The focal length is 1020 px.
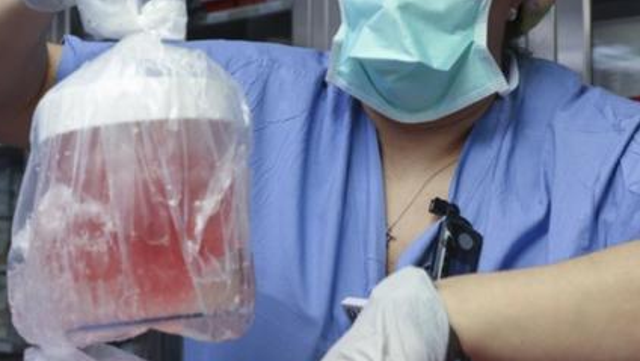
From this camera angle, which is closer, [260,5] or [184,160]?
[184,160]

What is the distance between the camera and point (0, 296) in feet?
10.4

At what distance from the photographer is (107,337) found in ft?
2.32

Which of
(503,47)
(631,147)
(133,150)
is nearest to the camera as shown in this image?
(133,150)

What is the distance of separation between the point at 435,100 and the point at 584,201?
249 millimetres

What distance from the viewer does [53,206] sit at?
2.29 feet

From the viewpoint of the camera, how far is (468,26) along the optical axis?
1169 millimetres

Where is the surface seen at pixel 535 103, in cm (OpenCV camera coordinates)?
(23, -8, 110)

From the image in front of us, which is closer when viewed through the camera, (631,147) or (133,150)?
(133,150)

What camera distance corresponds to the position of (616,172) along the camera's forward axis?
953mm

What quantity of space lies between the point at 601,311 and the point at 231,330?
0.83 feet

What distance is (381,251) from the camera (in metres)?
1.03

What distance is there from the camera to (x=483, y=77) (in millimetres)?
1142

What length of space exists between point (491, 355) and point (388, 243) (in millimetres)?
376

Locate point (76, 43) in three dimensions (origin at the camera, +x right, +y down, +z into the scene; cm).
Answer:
(-28, -16, 116)

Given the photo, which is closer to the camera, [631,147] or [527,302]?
[527,302]

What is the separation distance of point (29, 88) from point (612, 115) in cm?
63

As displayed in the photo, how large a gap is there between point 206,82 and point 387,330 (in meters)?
0.21

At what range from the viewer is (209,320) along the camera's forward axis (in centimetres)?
71

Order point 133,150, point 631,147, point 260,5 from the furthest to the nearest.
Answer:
point 260,5 > point 631,147 > point 133,150

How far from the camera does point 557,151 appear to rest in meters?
1.01

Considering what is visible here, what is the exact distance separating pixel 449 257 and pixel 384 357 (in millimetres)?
306

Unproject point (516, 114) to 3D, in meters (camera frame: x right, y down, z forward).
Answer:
(0.21, -0.07, 1.10)
